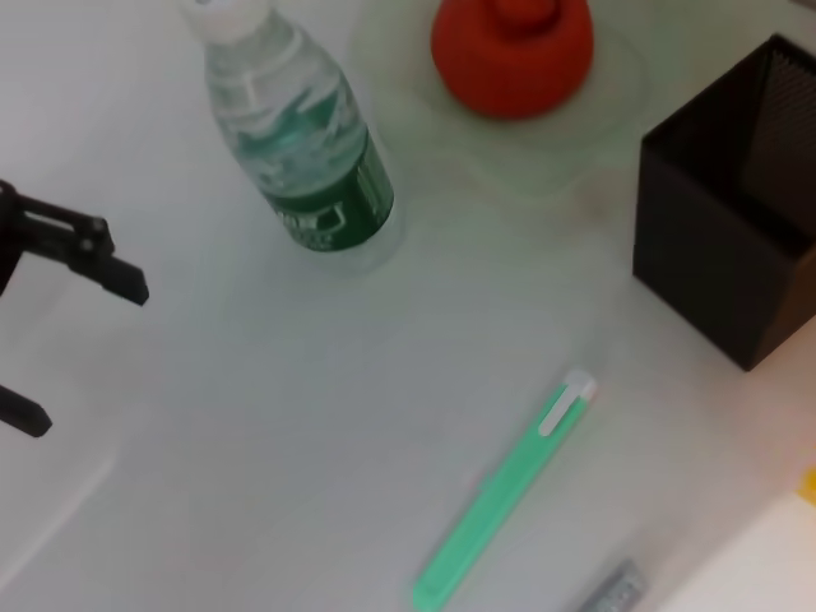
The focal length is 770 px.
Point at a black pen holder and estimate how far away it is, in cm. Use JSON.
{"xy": [740, 255], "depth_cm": 28.4}
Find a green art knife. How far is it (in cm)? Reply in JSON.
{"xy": [506, 490], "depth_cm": 34.4}
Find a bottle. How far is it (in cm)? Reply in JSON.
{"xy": [296, 145], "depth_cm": 31.6}
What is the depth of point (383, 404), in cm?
37.5
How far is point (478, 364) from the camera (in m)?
0.373
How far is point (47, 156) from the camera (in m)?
0.494
